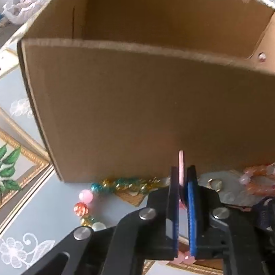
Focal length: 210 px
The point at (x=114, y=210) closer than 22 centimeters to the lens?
yes
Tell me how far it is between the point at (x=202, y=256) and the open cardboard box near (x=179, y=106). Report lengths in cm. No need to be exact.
around 6 centimeters
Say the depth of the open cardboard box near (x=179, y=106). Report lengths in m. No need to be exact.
around 0.09 meters
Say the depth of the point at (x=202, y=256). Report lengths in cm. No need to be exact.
around 7 centimeters
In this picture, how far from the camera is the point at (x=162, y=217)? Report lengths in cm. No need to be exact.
around 8 centimeters
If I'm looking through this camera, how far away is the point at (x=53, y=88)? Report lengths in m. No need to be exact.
around 0.07 meters
